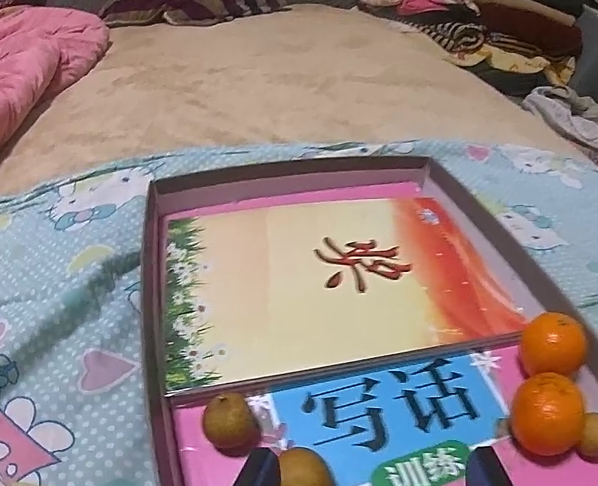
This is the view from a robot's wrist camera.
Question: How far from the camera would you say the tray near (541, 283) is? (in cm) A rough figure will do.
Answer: 24cm.

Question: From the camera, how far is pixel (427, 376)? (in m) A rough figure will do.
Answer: 0.20m.

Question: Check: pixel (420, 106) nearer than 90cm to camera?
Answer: Yes.

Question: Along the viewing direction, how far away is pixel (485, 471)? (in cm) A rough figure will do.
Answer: 9cm.

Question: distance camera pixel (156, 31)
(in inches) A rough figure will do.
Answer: 43in.

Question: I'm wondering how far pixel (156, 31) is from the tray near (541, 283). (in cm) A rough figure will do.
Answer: 123cm.

